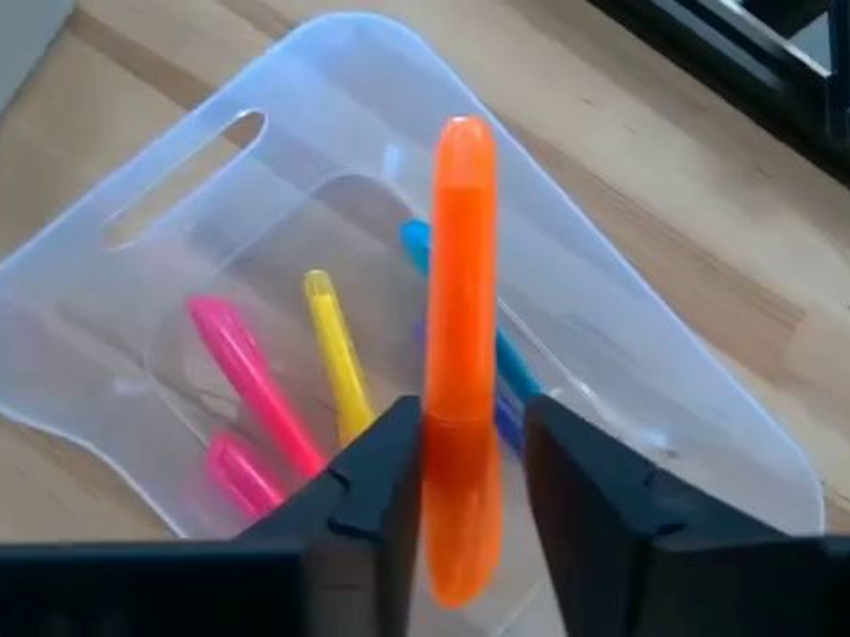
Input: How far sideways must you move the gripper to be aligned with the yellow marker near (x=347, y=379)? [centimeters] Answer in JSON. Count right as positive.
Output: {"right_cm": -3.8}
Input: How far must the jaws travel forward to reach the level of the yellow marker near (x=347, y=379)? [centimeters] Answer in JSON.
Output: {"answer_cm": 9.2}
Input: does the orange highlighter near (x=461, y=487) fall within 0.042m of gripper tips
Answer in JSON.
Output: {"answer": true}
